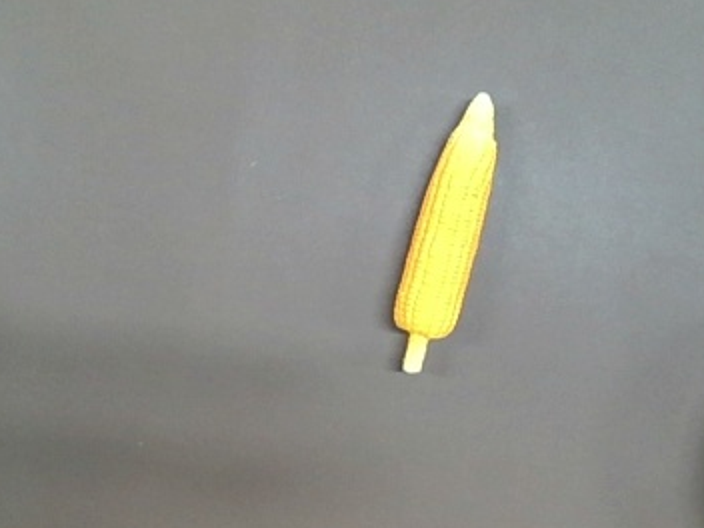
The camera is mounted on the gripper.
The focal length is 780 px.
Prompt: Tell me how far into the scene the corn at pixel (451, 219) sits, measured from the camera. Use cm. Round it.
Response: The corn at pixel (451, 219) sits about 56 cm away.

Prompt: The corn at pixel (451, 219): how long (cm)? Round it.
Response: Estimated 21 cm.

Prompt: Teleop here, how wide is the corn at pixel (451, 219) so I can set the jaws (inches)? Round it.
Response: Just about 2 in.

